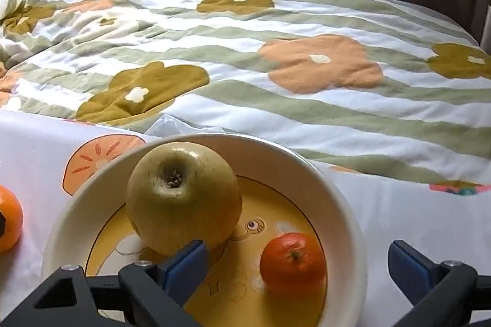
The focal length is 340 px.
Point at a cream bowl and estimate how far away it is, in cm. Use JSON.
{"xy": [346, 231], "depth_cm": 19.7}
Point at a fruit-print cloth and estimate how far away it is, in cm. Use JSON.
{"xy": [404, 204], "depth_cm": 25.3}
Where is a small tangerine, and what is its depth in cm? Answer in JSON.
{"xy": [292, 265], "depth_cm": 17.9}
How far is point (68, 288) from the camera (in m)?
0.074
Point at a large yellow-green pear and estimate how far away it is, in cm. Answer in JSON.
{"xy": [183, 199], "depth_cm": 17.5}
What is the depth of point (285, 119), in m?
0.602
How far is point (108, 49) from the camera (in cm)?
80.7
